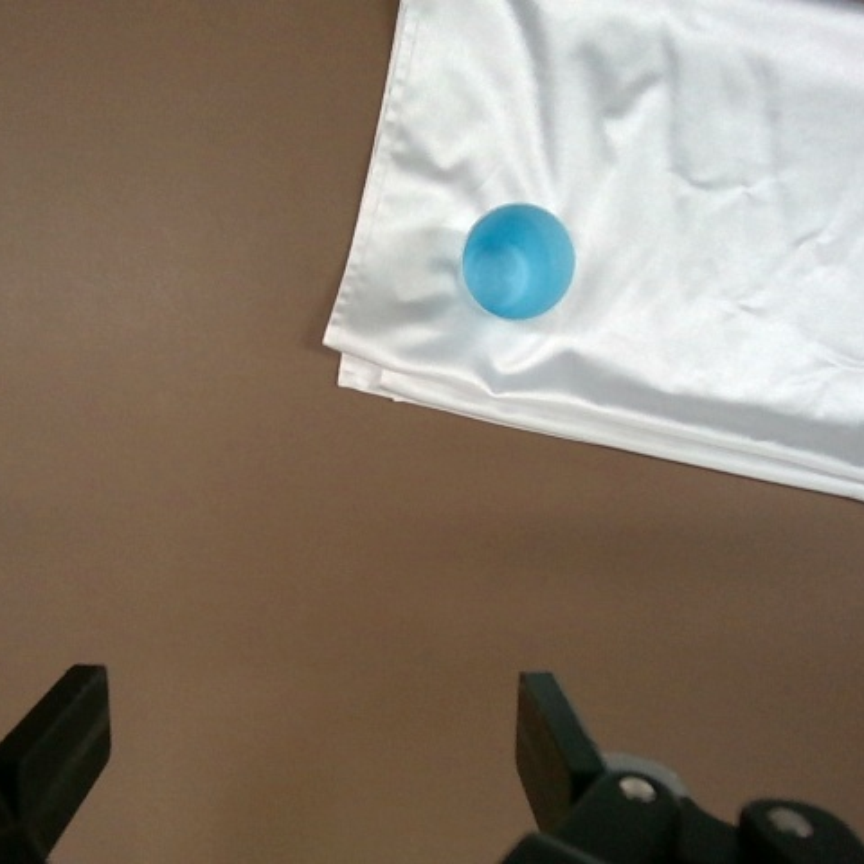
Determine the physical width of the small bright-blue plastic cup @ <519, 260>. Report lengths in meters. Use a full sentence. A grasp on the small bright-blue plastic cup @ <519, 260> requires a jaw opening of about 0.072 meters.
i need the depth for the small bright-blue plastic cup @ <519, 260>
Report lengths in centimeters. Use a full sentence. In camera coordinates, the small bright-blue plastic cup @ <519, 260> has a depth of 45.2 centimeters.
